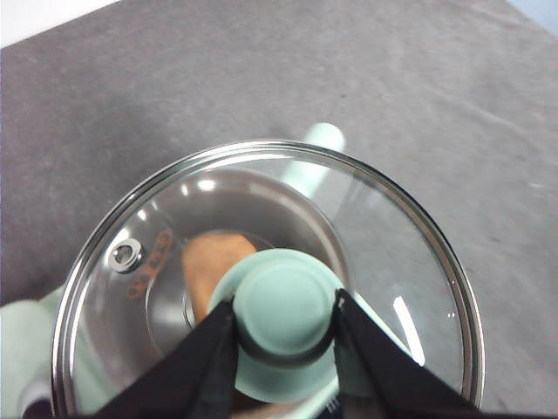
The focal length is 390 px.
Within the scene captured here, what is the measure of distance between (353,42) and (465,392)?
0.506 metres

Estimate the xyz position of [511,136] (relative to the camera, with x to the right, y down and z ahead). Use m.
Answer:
(0.292, -0.095, 0.516)

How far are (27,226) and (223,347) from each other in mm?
367

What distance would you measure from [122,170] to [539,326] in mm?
457

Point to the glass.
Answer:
(392,263)

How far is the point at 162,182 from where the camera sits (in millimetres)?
168

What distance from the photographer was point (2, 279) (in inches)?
13.85

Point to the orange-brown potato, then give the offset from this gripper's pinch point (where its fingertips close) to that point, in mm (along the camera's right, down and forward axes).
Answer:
(214, 257), offset (-34, -8, 61)

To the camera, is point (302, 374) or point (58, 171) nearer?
point (302, 374)

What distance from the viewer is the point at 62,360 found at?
0.463 feet

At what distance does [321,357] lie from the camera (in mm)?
109

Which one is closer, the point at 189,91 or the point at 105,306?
the point at 105,306

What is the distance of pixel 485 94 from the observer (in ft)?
1.783

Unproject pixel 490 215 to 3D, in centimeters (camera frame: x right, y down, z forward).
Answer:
(23.5, 0.6, 45.7)

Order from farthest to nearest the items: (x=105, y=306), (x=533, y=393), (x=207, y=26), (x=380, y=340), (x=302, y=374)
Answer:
(x=207, y=26) → (x=533, y=393) → (x=105, y=306) → (x=302, y=374) → (x=380, y=340)

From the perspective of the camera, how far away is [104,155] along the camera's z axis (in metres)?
0.420

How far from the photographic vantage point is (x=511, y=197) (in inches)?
18.58

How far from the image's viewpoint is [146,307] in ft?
0.553

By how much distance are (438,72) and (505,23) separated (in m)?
0.181
